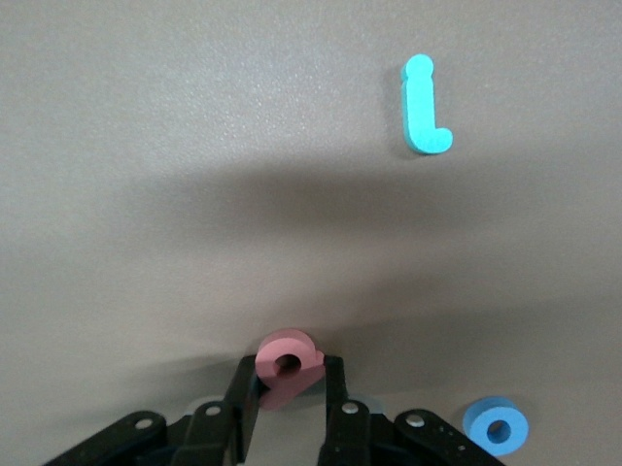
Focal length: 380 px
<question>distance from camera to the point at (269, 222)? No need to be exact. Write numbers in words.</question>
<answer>One hundred forty-five millimetres</answer>
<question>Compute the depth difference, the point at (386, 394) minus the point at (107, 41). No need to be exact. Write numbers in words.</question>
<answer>Thirty-four millimetres</answer>
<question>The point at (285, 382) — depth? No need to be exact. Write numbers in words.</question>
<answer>One hundred fifty-one millimetres</answer>
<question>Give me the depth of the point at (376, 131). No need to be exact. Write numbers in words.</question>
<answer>One hundred thirty-eight millimetres</answer>
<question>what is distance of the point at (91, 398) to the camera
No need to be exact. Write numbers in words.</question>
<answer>One hundred sixty millimetres</answer>
